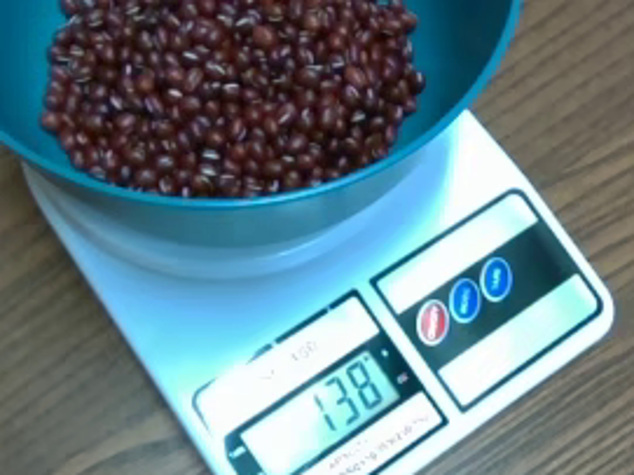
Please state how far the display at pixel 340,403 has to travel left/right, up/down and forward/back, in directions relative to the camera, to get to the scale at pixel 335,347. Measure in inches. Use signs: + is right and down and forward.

(-0.1, -0.7, +0.1)

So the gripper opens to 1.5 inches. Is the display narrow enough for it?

Yes.

